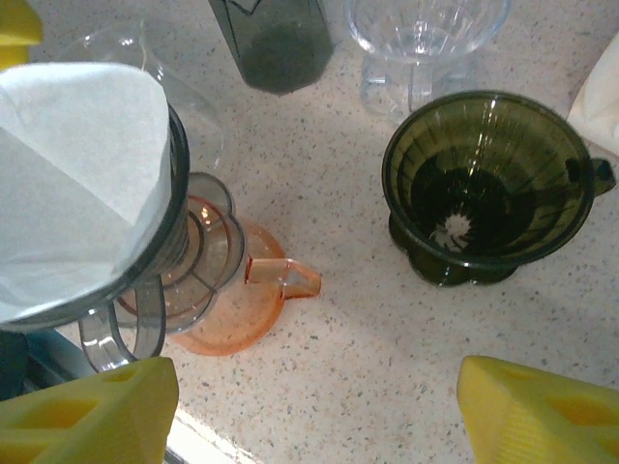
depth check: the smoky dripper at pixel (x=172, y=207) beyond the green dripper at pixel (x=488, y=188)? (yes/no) No.
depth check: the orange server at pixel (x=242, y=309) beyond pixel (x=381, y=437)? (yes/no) Yes.
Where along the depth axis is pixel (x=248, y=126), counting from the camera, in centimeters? 34.3
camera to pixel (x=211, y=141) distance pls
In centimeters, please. 34.4
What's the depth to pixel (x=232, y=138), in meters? 0.341
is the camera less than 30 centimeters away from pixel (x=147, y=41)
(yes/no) No.
